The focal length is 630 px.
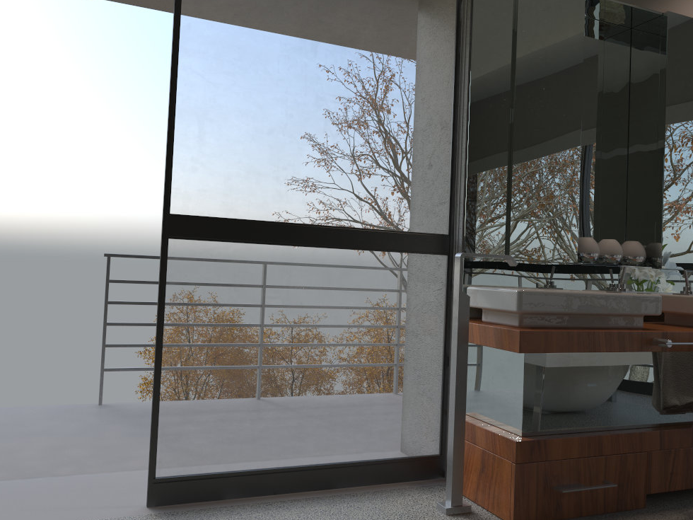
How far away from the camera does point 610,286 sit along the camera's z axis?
3.07m

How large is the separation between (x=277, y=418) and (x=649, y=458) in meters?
5.41

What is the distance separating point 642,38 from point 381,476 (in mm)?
2645

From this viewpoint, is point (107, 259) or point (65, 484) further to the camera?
point (107, 259)

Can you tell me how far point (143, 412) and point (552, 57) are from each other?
3.01m

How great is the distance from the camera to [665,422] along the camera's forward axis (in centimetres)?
264

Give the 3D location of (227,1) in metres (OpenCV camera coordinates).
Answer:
(-1.51, -3.27, 7.87)

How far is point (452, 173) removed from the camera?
2.82 meters

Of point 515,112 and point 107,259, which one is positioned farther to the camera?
point 107,259

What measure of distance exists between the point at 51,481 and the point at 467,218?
2.04 m

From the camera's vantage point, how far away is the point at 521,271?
2.87 meters

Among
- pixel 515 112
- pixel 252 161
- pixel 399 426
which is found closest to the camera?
pixel 515 112

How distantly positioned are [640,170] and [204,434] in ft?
19.1

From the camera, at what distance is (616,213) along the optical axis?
3.38 m

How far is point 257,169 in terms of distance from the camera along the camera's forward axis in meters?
4.85

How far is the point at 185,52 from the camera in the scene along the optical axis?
483 cm

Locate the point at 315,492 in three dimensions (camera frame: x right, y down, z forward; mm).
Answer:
(-125, 938, 2553)

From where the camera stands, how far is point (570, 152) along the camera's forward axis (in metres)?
2.96

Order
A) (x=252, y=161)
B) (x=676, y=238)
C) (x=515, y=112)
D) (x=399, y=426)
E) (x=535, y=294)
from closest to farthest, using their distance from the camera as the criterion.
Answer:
(x=535, y=294) → (x=515, y=112) → (x=676, y=238) → (x=252, y=161) → (x=399, y=426)

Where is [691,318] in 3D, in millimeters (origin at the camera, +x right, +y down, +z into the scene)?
(1631, 273, 2965)

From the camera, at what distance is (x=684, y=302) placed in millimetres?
2910

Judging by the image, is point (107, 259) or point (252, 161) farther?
point (252, 161)

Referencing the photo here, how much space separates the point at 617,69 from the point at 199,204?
9.95 ft
